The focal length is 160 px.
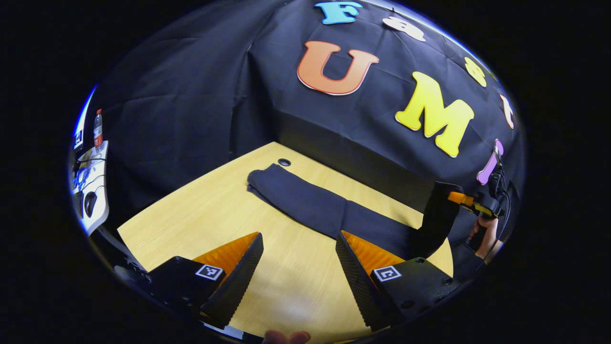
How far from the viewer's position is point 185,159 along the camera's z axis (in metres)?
0.60

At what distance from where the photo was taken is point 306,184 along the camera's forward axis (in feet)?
1.76

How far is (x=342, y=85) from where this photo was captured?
51.1 centimetres

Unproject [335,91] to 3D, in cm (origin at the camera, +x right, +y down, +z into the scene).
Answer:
(13.0, -38.4, 53.2)

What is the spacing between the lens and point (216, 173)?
0.43m

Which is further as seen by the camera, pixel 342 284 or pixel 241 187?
pixel 241 187

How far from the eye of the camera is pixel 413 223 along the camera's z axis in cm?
54.2

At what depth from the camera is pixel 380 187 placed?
67.8 cm

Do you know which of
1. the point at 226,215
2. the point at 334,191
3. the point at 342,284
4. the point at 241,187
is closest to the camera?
the point at 342,284

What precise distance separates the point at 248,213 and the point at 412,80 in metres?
0.79

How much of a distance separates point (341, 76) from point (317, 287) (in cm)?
77.8

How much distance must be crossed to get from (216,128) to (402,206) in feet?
3.39

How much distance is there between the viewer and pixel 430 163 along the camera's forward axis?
504 mm

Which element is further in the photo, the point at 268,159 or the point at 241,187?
the point at 268,159

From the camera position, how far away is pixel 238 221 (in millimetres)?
318

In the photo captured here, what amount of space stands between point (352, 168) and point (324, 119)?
11.13 inches

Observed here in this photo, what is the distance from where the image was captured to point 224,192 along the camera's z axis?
37.5cm

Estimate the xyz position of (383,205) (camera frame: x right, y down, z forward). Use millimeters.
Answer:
(350, 157, 596)

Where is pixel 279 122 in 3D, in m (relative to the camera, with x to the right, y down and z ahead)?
(-0.120, -0.281, 0.688)

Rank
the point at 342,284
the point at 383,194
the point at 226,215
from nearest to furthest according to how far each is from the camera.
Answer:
1. the point at 342,284
2. the point at 226,215
3. the point at 383,194

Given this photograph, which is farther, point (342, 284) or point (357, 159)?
point (357, 159)

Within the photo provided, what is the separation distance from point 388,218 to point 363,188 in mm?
212

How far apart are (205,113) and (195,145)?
7.18 inches
